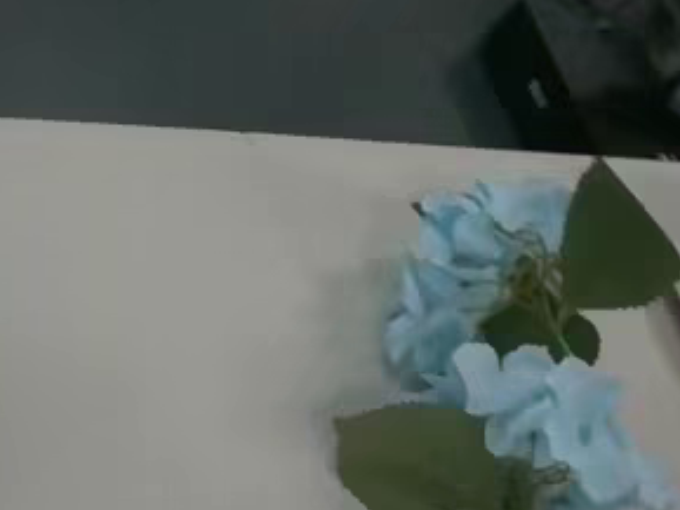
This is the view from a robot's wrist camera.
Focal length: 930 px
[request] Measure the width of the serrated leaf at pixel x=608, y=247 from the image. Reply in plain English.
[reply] Approximately 65 millimetres.
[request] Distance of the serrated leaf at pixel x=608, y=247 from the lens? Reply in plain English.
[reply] 542 millimetres.
